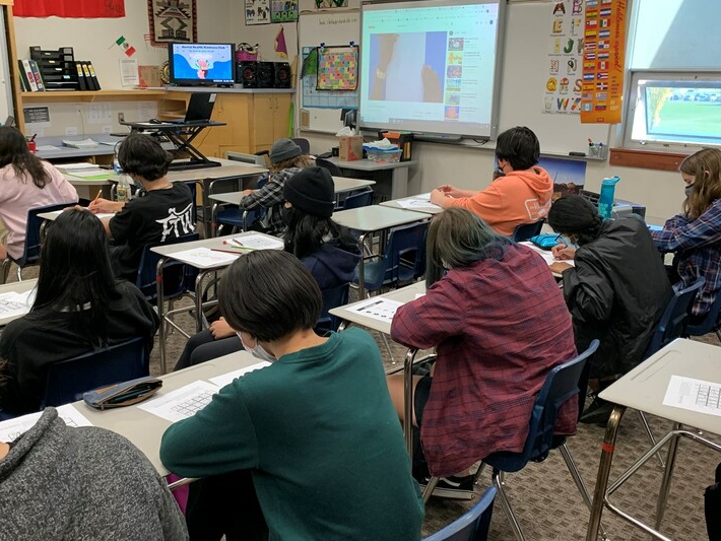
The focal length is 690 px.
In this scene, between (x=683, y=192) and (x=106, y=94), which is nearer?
(x=683, y=192)

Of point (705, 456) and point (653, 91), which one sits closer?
point (705, 456)

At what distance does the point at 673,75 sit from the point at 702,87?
0.23 m

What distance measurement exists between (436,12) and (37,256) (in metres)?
4.27

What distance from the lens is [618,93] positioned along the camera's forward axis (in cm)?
550

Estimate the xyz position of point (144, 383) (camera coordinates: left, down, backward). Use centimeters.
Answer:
(57, 30, -181)

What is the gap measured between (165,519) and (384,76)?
6.50 meters

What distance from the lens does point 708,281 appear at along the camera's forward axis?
3.52 metres

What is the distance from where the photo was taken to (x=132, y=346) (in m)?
2.15

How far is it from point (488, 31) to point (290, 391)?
5635 mm

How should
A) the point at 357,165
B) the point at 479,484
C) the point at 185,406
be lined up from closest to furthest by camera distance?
the point at 185,406, the point at 479,484, the point at 357,165

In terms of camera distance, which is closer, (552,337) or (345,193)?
(552,337)

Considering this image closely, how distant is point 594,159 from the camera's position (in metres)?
5.79

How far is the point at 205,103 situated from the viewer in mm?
5878

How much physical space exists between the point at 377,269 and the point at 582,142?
262 cm

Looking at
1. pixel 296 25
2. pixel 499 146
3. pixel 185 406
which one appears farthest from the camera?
pixel 296 25

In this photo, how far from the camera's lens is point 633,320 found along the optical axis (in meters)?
2.75

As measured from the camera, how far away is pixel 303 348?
4.53 ft

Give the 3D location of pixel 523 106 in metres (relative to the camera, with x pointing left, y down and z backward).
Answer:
(-1.42, -1.44, -6.16)

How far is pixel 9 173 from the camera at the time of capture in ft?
13.2

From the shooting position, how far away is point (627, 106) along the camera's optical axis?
18.6 feet

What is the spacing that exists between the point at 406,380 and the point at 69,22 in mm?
6399

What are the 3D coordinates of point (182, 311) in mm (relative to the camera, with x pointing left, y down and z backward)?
(991, 226, -3823)
